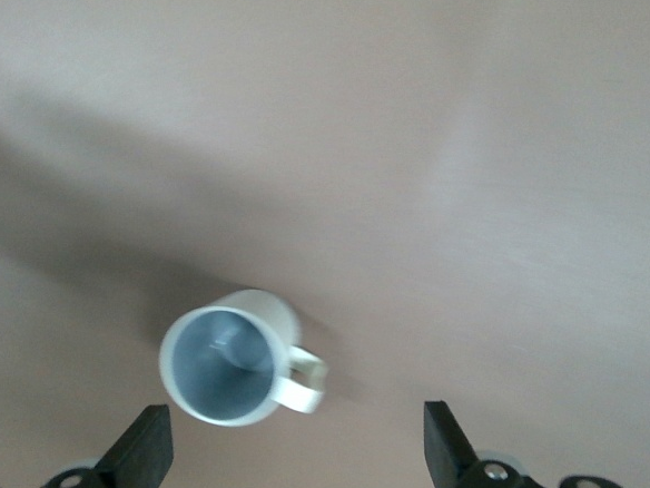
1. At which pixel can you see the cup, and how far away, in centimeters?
<238, 357>, 36.0 cm
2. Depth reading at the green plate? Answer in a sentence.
I can't answer that: there isn't a green plate in the photo.
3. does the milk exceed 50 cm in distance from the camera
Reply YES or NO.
I can't tell, because I don't see any milk.
